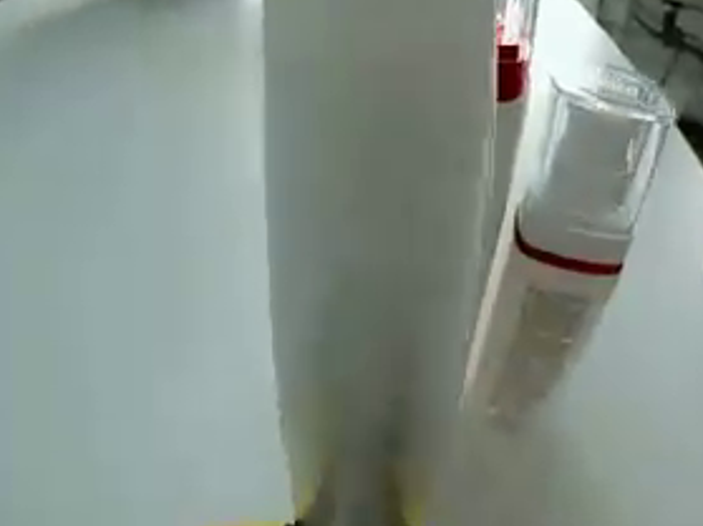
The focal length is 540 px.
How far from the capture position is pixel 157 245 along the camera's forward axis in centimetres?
24.7

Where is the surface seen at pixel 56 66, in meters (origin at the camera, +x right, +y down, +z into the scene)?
(-0.304, -0.209, 0.469)

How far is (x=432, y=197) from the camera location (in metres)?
0.06

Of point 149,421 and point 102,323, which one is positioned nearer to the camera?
point 149,421

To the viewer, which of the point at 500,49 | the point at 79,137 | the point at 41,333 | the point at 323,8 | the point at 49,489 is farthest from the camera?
the point at 79,137

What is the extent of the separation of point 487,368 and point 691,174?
274 millimetres

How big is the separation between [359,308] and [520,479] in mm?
131

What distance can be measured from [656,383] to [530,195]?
0.413ft

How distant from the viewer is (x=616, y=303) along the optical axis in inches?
8.75

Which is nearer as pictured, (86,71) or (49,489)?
(49,489)

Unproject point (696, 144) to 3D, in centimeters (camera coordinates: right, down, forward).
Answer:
(152.3, -55.0, 197.5)

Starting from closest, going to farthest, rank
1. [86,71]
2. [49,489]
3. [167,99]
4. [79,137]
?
[49,489], [79,137], [167,99], [86,71]

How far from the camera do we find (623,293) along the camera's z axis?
227 millimetres

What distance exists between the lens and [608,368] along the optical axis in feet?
0.64

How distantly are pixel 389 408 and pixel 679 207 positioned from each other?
0.30m

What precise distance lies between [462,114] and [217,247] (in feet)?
0.68

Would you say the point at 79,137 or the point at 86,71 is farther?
the point at 86,71

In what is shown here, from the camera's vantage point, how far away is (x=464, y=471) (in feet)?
0.54

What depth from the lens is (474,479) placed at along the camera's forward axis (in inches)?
6.34

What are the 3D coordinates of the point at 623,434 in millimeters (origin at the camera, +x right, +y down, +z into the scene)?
(101, 62, 172)

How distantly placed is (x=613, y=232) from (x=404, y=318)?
7.7 centimetres

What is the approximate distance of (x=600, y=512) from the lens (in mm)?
150

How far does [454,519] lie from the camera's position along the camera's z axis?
0.15m
